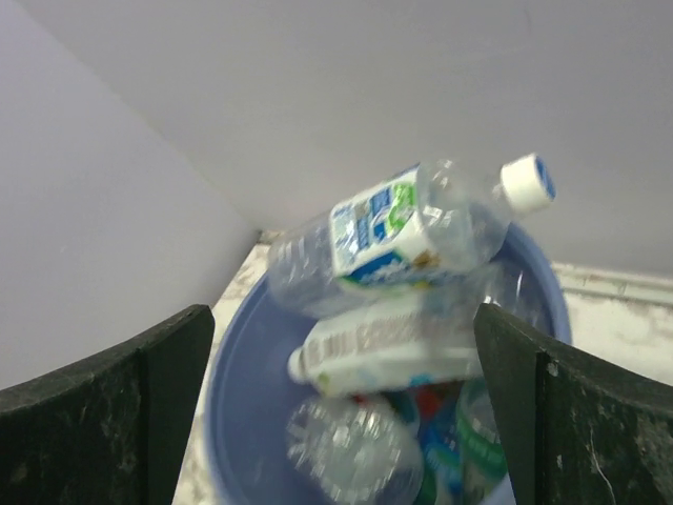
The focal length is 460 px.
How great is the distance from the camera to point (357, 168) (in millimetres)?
594

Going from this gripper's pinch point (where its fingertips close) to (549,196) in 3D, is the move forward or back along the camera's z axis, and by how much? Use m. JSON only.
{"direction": "forward", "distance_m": 0.078}

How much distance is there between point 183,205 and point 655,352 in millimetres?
753

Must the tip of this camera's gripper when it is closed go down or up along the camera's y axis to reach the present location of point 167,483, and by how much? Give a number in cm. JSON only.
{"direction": "down", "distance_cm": 3.9}

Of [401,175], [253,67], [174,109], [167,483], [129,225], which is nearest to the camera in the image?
[167,483]

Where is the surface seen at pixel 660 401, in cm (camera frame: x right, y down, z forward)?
(5.0, 2.3, 6.7)

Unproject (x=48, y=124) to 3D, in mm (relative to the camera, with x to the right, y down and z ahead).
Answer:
(-422, -188, 689)

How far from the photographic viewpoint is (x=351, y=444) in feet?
0.907

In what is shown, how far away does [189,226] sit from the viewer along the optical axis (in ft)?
2.835

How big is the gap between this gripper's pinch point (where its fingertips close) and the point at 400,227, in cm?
11.6

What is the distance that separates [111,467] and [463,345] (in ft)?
0.676

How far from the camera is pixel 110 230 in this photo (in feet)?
2.508

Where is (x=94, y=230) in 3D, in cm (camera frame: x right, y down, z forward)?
(-38.5, -3.4, 74.5)

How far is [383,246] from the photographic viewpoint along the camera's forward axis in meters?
0.260

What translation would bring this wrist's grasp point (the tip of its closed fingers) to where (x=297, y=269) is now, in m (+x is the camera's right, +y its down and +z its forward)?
(-0.029, -0.007, 0.170)

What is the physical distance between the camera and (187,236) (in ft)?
2.832

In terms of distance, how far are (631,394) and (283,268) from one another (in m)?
0.273

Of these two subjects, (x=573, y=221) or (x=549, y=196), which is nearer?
(x=549, y=196)

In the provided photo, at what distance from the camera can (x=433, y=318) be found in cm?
27.3

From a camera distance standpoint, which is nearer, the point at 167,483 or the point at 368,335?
the point at 167,483

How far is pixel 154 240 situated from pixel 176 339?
75.0 centimetres

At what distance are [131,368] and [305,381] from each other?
0.292 metres

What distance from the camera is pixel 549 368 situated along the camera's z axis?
0.295 ft

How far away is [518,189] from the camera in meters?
0.231

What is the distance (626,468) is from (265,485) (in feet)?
0.928

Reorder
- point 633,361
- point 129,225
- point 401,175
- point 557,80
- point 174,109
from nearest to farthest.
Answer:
point 401,175, point 557,80, point 633,361, point 174,109, point 129,225

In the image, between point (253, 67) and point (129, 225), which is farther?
point (129, 225)
